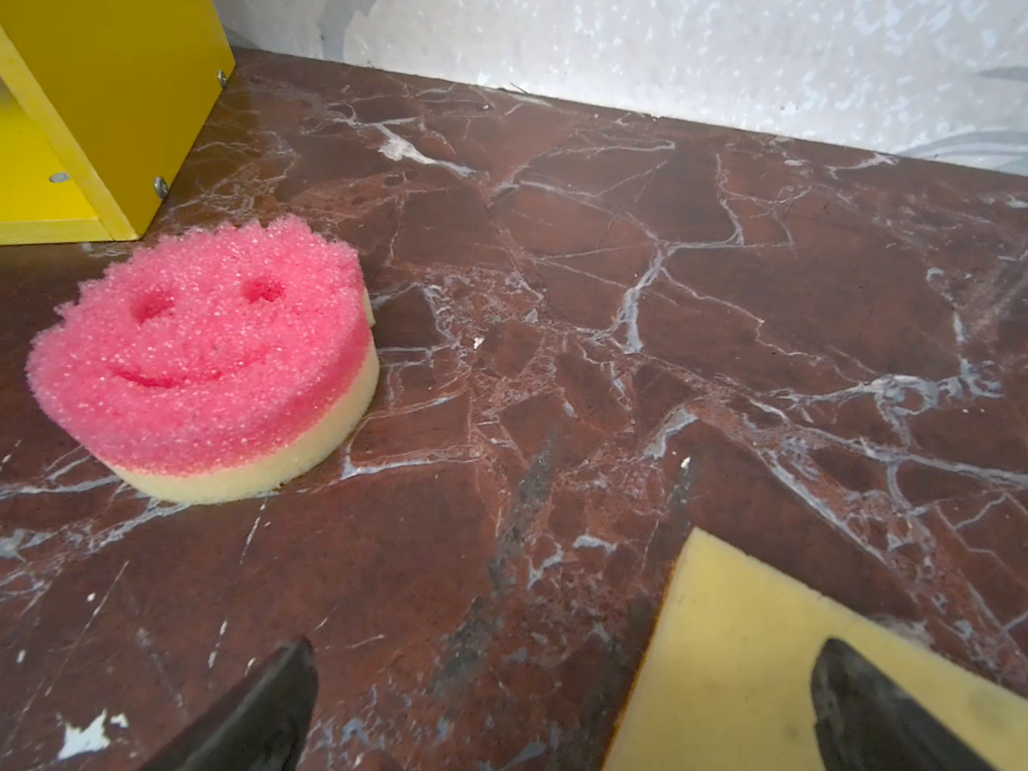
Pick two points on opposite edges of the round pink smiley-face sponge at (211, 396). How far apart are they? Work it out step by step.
Actual span ≈ 9.9 cm
Edge pixels: (174, 238), (235, 498)
Span in pixels = √((235 − 174)² + (498 − 238)²) = 267 px
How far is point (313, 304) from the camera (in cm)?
17.8
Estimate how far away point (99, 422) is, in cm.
14.5
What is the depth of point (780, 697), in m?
0.133
